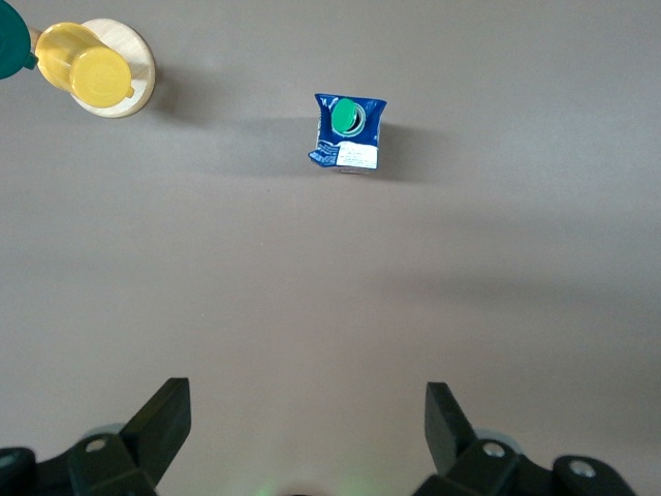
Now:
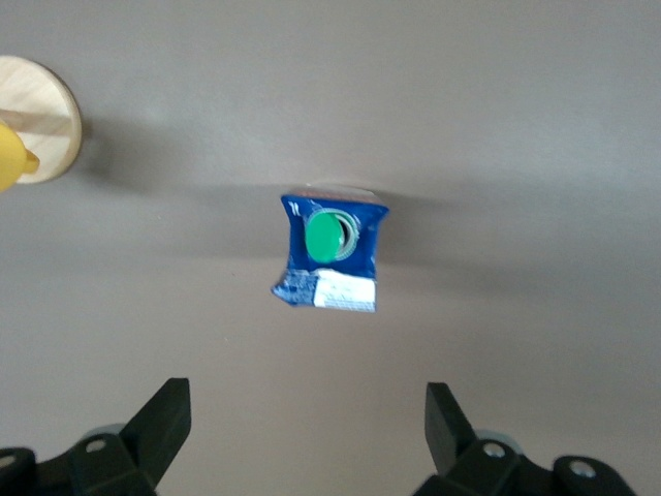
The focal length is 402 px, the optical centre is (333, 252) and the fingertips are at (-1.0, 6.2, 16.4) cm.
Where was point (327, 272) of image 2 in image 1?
[345, 143]
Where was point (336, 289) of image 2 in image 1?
[351, 154]
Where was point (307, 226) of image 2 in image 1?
[332, 111]
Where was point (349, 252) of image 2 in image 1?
[360, 129]
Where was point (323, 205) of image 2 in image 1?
[343, 98]
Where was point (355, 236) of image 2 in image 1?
[364, 119]
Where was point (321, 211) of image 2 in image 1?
[342, 99]
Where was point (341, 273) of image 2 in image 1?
[354, 143]
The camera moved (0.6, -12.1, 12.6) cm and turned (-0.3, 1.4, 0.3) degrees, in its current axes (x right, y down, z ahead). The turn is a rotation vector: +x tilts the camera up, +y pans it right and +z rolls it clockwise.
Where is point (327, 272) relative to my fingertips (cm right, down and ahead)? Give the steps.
In image 1: (345, 143)
Lens distortion: small
Without the rotation = (345, 143) rotated by (0.3, -1.4, -0.3) degrees = (335, 141)
Parallax in y = 141 − 272 = -131 px
Pixels from centre = 141 − 252 = -111 px
Depth = (focal length × move down − pixels from centre × move ahead) ÷ parallax = (402 × (-12.1) − (-111) × 12.6) ÷ (-131) = (-4864.2 − (-1398.6)) ÷ (-131) = -3465.6 ÷ (-131) = 26.5 cm
Right of the camera = (x − centre x) × depth ÷ focal length = (327 − 333) × 26.5 ÷ 402 = -0.4 cm
Down from the camera = (y − centre y) × depth ÷ focal length = (272 − 252) × 26.5 ÷ 402 = 1.3 cm
From the fingertips = (right, down, depth) − fingertips = (-0.4, 1.3, 26.5) − (-1.0, 6.2, 16.4) = (0.6, -4.9, 10.1) cm
Between the fingers? no
